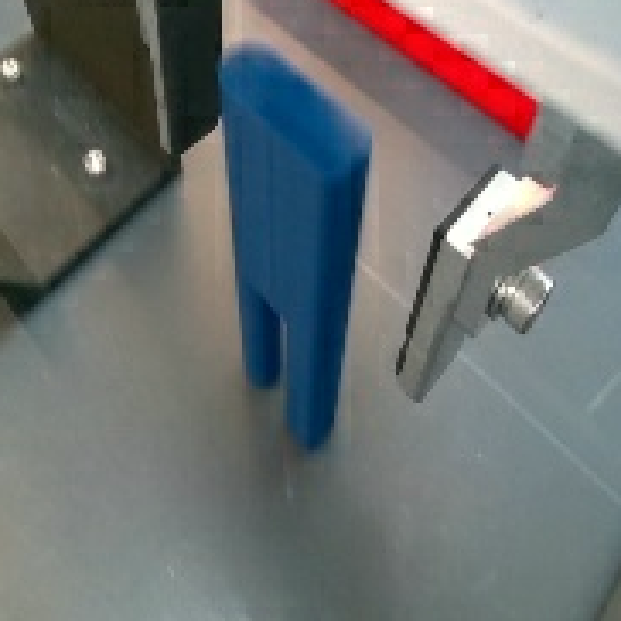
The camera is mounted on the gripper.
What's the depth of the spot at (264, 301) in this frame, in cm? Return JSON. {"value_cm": 17.1}
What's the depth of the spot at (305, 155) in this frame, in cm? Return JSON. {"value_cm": 11.3}
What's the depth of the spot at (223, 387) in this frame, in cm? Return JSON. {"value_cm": 20.0}
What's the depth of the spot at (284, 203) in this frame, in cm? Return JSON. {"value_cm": 12.5}
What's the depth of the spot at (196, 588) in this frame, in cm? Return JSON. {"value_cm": 16.8}
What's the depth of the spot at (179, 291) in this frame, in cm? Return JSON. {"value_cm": 21.9}
